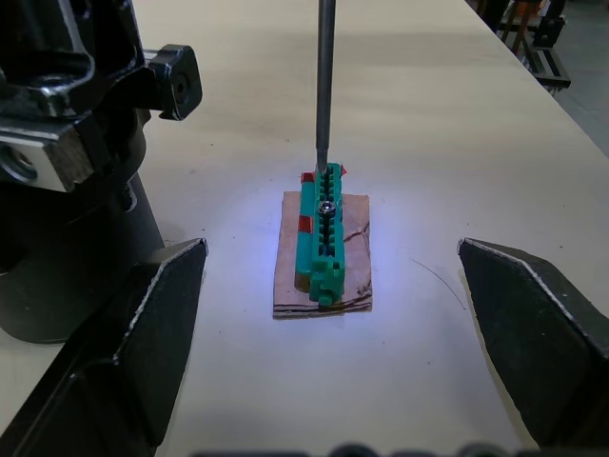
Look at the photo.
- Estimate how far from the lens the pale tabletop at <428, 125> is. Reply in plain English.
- The camera is separated from the pale tabletop at <428, 125> by 17.5 centimetres.
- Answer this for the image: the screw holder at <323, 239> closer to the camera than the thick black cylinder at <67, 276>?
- No
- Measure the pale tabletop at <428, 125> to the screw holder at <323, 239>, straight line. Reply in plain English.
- The segment joining the pale tabletop at <428, 125> and the screw holder at <323, 239> has a length of 10.4 centimetres.
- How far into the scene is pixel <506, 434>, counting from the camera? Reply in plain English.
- The distance between the lens and pixel <506, 434> is 7.9 centimetres.
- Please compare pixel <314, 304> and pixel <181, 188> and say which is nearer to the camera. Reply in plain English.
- For pixel <314, 304> versus pixel <181, 188>, closer to the camera is pixel <314, 304>.
